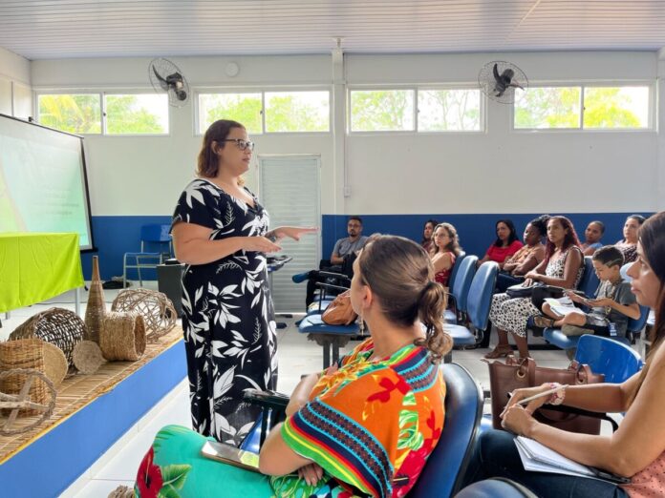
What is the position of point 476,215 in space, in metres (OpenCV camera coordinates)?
(2.04, -0.48, 7.36)

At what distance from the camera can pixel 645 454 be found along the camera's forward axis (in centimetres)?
109

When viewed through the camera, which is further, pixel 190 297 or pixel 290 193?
pixel 290 193

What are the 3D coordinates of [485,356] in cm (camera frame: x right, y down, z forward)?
(129, 90, 437)

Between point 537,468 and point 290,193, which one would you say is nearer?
point 537,468

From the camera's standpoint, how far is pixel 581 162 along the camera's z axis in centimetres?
732

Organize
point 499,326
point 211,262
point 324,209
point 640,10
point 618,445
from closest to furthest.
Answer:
point 618,445
point 211,262
point 499,326
point 640,10
point 324,209

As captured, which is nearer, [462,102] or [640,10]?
[640,10]

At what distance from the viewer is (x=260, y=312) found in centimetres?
188

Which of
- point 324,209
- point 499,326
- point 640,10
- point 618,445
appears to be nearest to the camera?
point 618,445

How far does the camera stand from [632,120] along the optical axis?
7.38 m

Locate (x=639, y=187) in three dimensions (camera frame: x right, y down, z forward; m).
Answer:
(4.32, -0.87, 7.30)

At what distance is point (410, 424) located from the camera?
3.37 ft

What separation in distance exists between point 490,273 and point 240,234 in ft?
6.36

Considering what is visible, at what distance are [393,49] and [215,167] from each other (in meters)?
5.82

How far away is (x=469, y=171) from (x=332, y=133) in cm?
202

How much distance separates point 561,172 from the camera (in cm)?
732

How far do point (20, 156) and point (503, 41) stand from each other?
5820mm

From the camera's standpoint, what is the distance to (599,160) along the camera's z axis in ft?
24.0

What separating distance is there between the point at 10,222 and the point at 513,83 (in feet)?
18.2

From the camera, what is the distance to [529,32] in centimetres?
644

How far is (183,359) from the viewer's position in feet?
11.6

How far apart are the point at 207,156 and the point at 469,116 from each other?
20.3 feet
